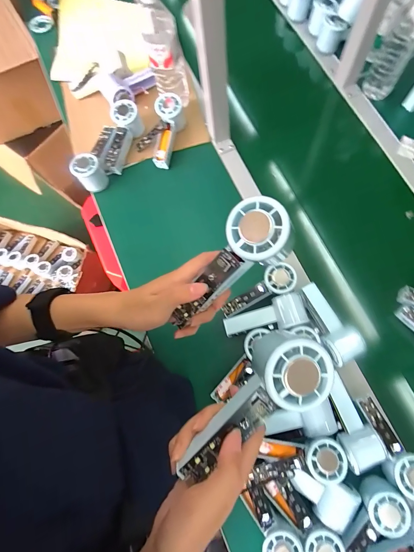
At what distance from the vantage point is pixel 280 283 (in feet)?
1.616

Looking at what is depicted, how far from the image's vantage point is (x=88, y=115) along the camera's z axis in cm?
74.3

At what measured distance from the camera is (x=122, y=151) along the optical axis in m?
0.634

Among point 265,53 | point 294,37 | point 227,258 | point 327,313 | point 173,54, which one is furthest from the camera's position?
point 265,53

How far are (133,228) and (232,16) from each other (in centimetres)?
68.9

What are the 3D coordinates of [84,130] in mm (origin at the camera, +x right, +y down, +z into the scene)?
(-312, -376, 764)

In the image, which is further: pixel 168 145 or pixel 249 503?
pixel 168 145

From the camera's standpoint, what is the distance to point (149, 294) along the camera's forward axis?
27.8cm

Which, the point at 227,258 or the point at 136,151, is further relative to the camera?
the point at 136,151

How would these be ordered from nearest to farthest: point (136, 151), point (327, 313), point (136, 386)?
point (136, 386) → point (327, 313) → point (136, 151)

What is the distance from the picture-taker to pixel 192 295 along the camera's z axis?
10.33 inches

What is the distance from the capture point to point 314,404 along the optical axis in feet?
0.711

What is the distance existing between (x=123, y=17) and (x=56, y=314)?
88.5cm

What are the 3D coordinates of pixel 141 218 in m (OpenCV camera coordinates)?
(-0.170, -0.152, 0.767)

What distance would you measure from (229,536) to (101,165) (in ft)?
2.523

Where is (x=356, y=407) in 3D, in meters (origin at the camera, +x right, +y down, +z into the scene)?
(0.258, 0.228, 0.454)

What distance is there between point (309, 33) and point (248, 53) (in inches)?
9.79

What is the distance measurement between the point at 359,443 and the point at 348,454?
0.089 ft

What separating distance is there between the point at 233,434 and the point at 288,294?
314 mm

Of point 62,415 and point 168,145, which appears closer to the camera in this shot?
point 62,415

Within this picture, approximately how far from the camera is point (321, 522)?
0.392 m

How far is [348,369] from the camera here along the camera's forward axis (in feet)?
1.541

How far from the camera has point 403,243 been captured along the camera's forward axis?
2.173 ft
